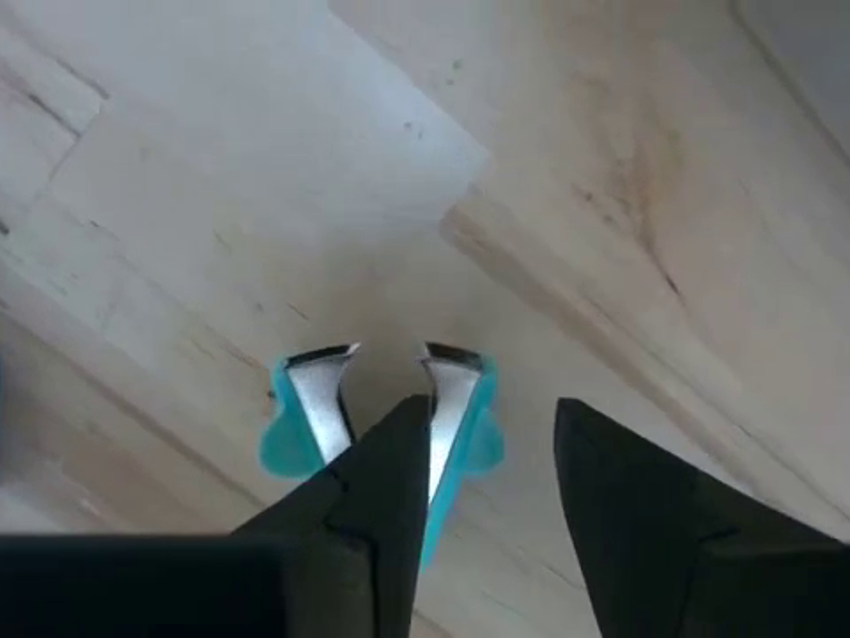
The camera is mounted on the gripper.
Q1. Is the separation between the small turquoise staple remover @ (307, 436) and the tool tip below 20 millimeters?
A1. no

